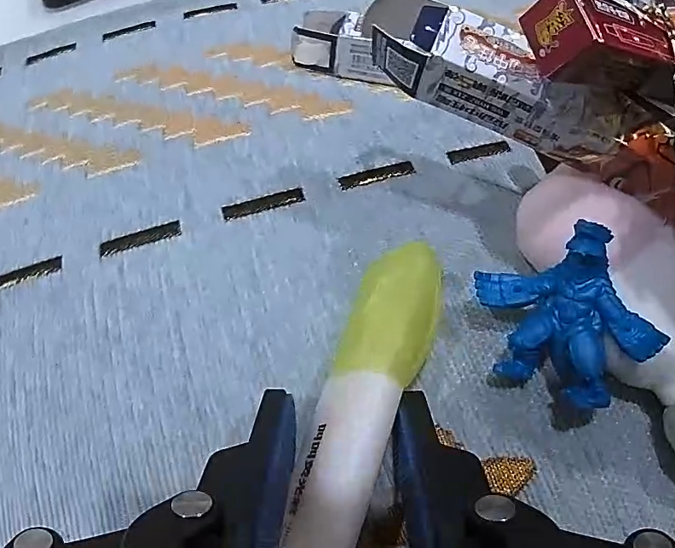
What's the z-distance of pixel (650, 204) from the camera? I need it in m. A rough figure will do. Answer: I'd estimate 0.13 m.
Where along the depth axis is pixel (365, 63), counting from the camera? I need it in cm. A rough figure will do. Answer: Approximately 19 cm.
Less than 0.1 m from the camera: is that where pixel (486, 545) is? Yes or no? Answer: Yes.
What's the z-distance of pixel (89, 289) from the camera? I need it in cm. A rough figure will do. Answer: About 14 cm.
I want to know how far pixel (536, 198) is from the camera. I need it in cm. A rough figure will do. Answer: Depth: 15 cm.
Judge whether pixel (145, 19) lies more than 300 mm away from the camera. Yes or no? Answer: No.
